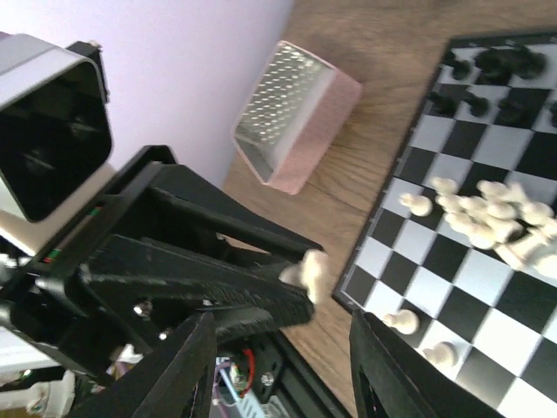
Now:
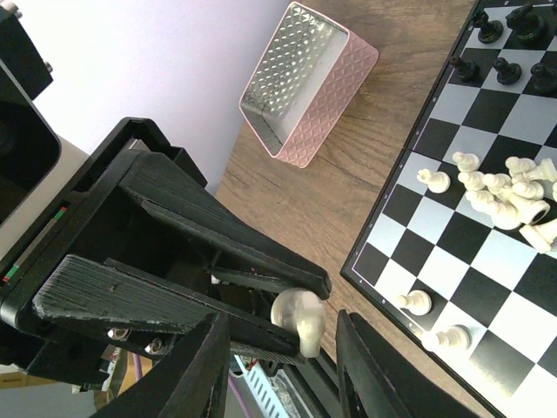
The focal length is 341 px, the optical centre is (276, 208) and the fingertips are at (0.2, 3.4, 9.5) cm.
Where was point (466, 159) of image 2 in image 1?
[444, 184]
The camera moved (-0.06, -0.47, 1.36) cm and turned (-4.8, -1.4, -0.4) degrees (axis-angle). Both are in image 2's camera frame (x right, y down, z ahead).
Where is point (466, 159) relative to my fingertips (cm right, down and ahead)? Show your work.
Match in image 1: (444, 184)
Lens distortion: small
Without the rotation = (444, 184) rotated by (4.8, 1.4, 0.4) degrees = (456, 156)
Shift in x = 456 − 466 = -10 px
Pixels from centre = 456 − 276 = 180 px
Depth = (focal length × move right − pixels from centre × move ahead) ÷ shift = (341 × (-0.06) − 180 × 1.36) ÷ (-10) = (-20.46 − 244.8) ÷ (-10) = -265.26 ÷ (-10) = 26.5 cm
Right of the camera ≈ 14.9 cm
Down from the camera ≈ -3.9 cm
Offset = (right, down, depth) − fingertips = (14.9, -3.9, 26.5) − (0.2, 3.4, 9.5) = (14.7, -7.3, 17.0) cm
Between the fingers? no
